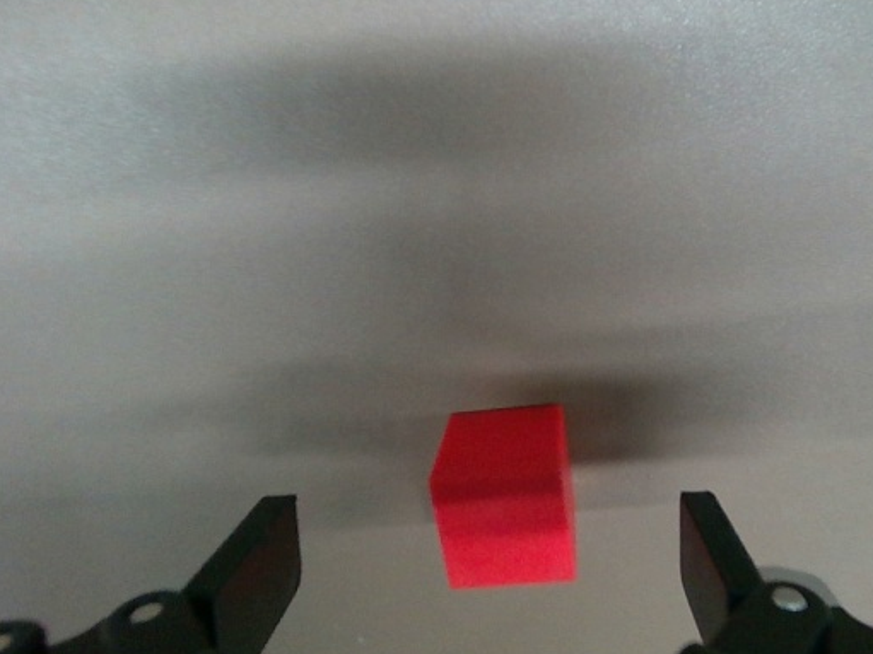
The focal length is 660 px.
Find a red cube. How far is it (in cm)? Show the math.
Pixel: (501, 475)
Edges: (494, 411), (510, 584)
Size in pixels = sqrt((510 - 494)^2 + (584 - 411)^2) = 174 px
True size ≈ 4.8 cm
Distance = focal length * true size / size in pixels = 660 * 4.8 / 174 = 18.2 cm
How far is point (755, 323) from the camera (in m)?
0.193
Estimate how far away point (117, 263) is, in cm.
19.5
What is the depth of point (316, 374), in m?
0.203
